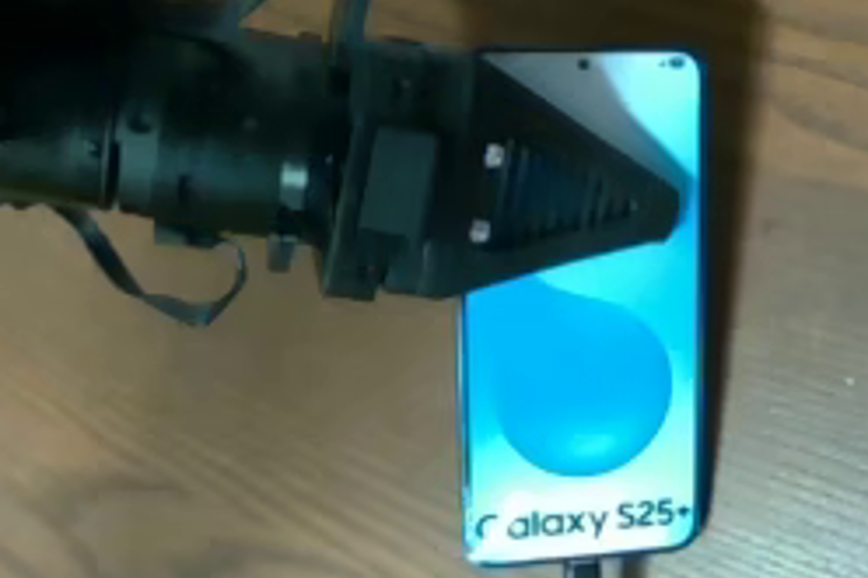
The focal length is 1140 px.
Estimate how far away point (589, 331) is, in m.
0.351
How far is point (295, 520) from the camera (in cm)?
45.3
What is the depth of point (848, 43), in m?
0.347
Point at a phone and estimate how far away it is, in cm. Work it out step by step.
Position in the image: (582, 334)
Edge pixels: (463, 308), (701, 308)
Apparent size = 701 - 463 = 238 px
Real size ≈ 7.4 cm
Depth = focal length * real size / apparent size = 1140 * 7.4 / 238 = 35.4 cm
